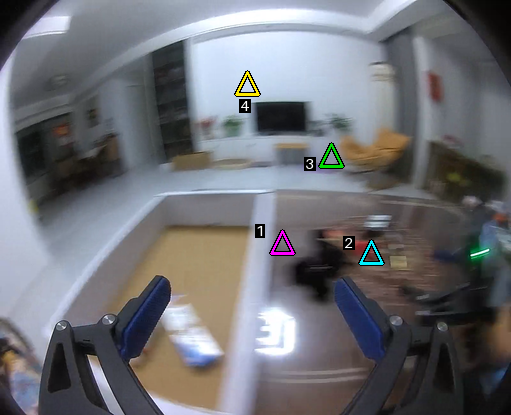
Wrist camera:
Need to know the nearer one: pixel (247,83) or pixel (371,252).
Pixel (371,252).

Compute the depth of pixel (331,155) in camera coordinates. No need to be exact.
Approx. 9 feet.

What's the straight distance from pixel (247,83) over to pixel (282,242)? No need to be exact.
Approx. 9 feet.

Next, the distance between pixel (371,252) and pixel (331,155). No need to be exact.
Approx. 9 feet.

